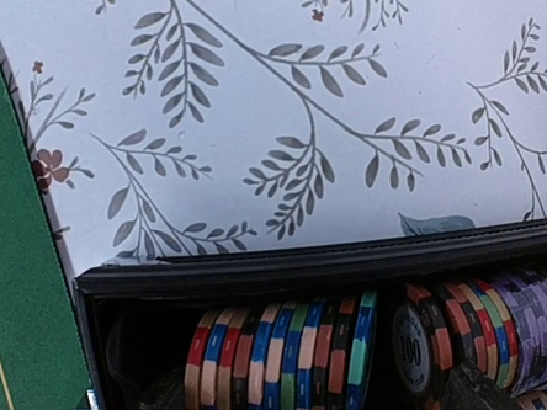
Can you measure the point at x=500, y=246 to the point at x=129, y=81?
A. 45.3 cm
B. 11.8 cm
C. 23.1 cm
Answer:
B
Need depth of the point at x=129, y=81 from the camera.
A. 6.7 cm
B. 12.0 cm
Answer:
B
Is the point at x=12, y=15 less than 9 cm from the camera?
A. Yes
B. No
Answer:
B
